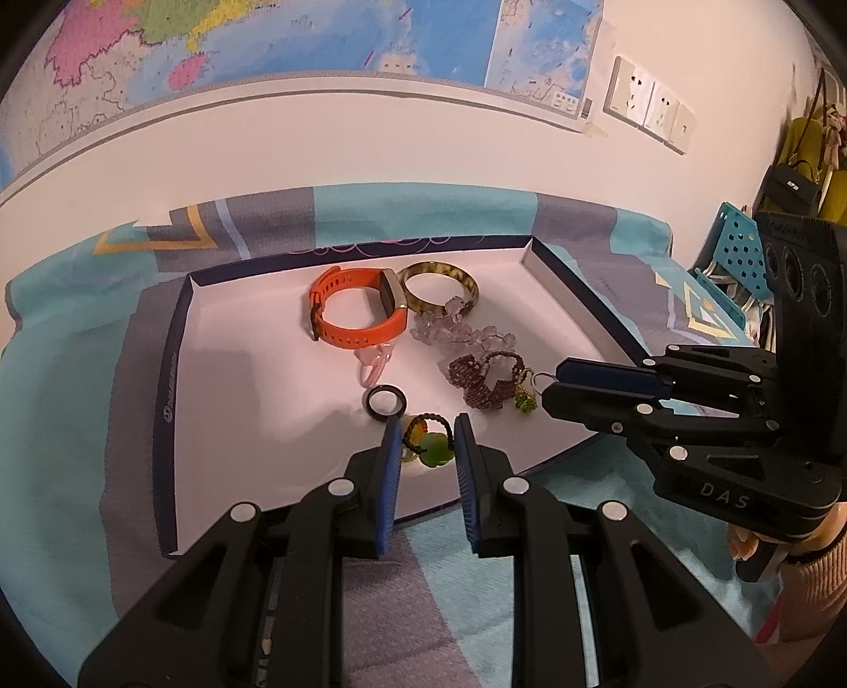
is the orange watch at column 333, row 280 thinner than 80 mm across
yes

